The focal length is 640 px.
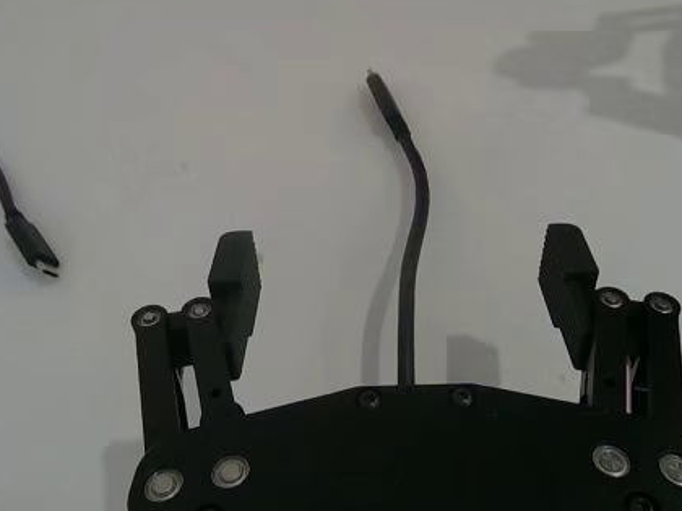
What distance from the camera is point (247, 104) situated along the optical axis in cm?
33.2

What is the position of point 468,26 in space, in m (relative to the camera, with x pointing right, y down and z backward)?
(0.069, -0.124, -0.334)

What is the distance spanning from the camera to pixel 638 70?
29.4 cm

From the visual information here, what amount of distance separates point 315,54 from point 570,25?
136 millimetres

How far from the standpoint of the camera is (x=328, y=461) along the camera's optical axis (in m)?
0.11

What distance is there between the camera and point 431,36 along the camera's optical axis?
335 millimetres

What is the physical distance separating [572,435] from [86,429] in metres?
0.21

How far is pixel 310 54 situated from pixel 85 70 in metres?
0.14

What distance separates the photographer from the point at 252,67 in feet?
1.14

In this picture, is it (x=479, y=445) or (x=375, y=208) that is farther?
(x=375, y=208)

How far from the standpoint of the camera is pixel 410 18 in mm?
346

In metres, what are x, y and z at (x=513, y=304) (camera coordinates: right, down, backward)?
(0.067, 0.019, -0.244)

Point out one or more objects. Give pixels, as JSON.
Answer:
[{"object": "cable", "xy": [419, 214]}]

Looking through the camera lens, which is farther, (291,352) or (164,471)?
(291,352)

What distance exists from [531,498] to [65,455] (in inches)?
8.24

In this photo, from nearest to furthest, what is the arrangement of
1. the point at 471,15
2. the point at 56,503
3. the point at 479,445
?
the point at 479,445 < the point at 56,503 < the point at 471,15

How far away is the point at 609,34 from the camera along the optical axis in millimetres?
311

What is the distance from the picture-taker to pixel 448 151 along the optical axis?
0.951 ft
